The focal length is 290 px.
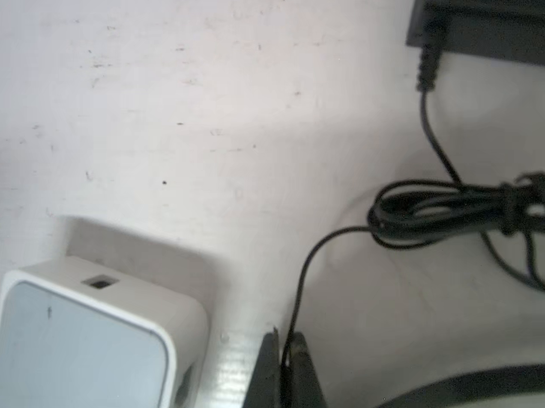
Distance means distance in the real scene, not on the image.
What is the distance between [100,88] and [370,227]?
0.118m

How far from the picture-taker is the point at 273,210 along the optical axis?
0.104 metres

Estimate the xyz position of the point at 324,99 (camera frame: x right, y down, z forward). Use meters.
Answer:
(0.018, -0.035, 0.098)

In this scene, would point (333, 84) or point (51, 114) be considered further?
point (51, 114)

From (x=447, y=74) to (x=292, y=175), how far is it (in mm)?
59

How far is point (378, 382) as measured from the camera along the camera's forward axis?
0.323 ft

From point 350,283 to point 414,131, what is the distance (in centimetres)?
5.2

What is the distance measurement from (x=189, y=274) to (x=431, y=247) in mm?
86

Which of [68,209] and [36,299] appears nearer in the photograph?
[36,299]

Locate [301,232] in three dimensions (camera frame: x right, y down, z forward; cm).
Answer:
(1.1, 0.9, 10.2)

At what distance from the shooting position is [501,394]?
0.083m

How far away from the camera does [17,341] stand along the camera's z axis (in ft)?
0.340

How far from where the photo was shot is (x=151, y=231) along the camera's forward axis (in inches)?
4.57

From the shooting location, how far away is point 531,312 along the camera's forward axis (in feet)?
0.285

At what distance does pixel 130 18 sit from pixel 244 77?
0.055 m

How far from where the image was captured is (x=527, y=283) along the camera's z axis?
0.086m

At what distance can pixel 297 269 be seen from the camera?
0.104 metres

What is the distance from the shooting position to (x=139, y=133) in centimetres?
11.6

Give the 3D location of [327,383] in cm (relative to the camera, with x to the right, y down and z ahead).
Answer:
(1.9, 5.7, 10.3)

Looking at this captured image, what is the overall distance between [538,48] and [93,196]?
15.8 cm

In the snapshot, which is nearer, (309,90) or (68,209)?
(309,90)
